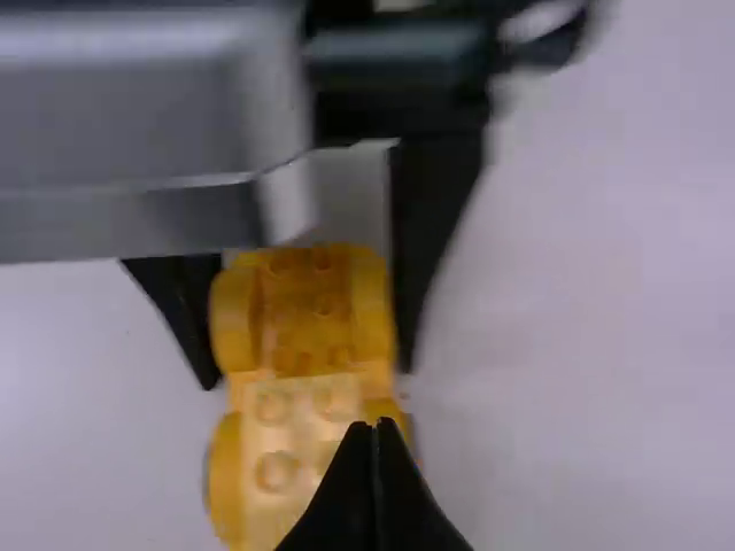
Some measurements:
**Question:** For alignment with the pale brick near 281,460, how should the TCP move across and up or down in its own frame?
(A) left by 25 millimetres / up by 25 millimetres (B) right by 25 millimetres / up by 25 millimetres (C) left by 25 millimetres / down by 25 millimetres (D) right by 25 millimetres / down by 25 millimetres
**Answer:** C

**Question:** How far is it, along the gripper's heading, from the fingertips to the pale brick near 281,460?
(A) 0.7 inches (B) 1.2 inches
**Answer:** A

